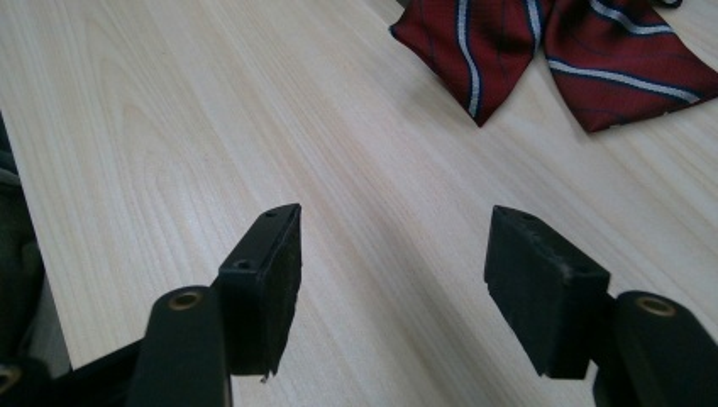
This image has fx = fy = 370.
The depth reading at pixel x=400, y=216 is 16.5 cm.
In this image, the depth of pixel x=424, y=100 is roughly 18.3 cm.
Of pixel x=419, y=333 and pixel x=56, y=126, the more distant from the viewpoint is pixel x=56, y=126.
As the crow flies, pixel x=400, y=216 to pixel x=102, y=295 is 14.5 cm.
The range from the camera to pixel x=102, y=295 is 17.3 cm.
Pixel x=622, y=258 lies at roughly 14.7 cm from the camera.
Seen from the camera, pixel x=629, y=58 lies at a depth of 16.9 cm.
